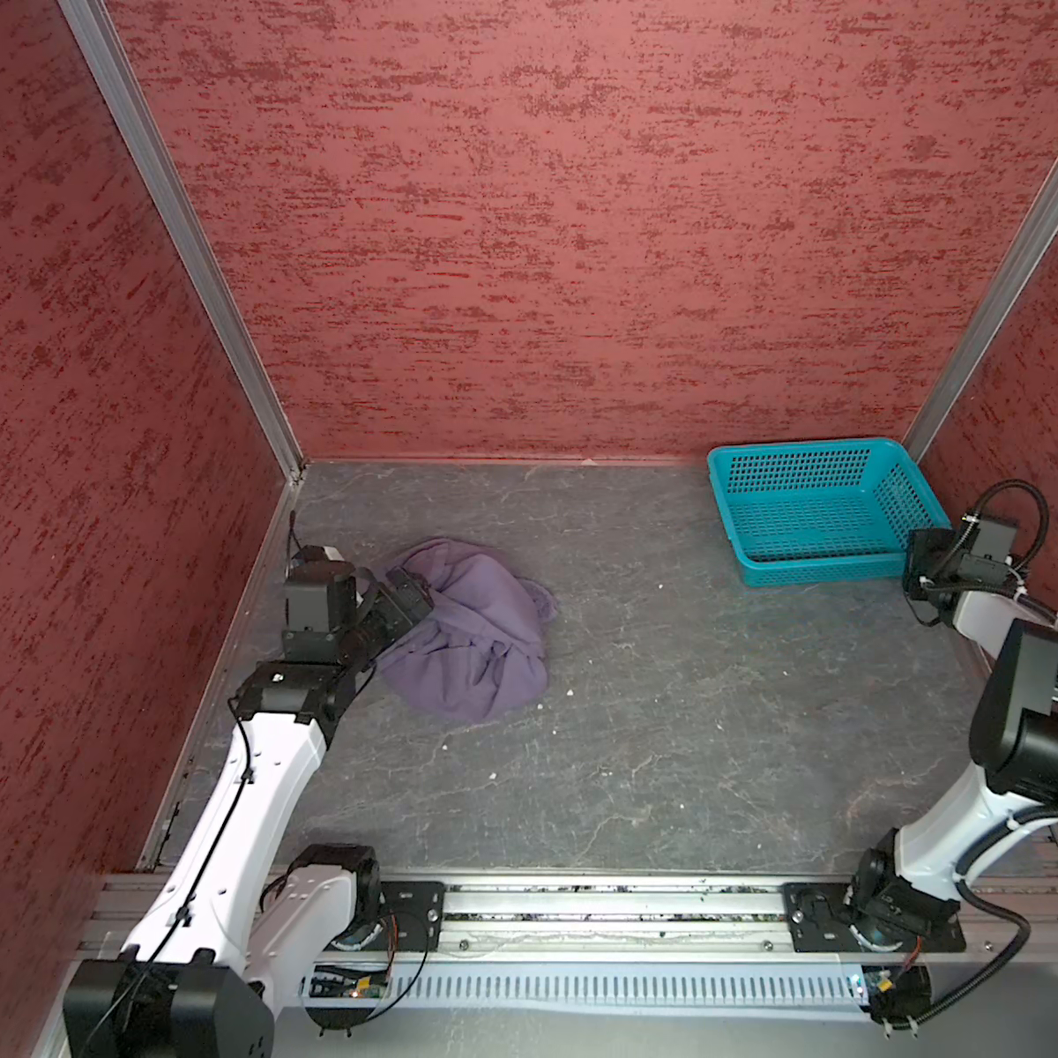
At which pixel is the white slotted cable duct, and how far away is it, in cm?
(838, 989), 71.5 cm
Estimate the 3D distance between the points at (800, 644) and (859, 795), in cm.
23.0
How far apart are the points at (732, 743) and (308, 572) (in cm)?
61.6
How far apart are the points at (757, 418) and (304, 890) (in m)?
0.993
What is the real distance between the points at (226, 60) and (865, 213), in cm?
84.4
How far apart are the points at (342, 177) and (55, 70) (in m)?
0.304
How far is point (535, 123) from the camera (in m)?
0.803
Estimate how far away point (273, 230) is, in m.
0.920
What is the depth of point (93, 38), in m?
0.727
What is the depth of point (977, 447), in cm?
107.8
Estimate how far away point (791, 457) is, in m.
1.130
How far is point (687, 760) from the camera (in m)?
0.880
